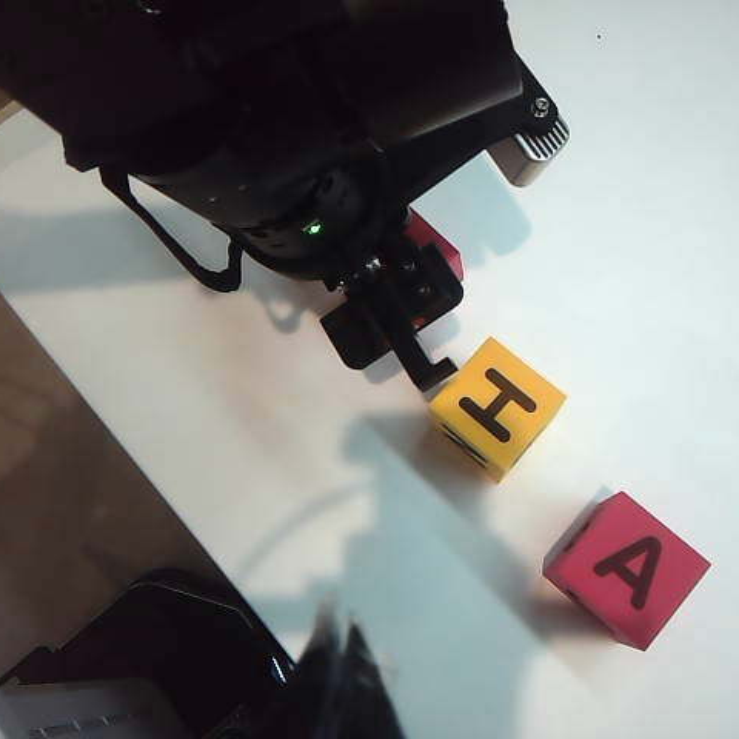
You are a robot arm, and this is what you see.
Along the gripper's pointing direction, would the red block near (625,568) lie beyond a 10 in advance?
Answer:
no
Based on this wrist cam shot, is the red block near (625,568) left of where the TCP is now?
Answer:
no
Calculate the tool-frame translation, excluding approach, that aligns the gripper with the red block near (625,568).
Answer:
right: 4.2 in; down: 6.5 in
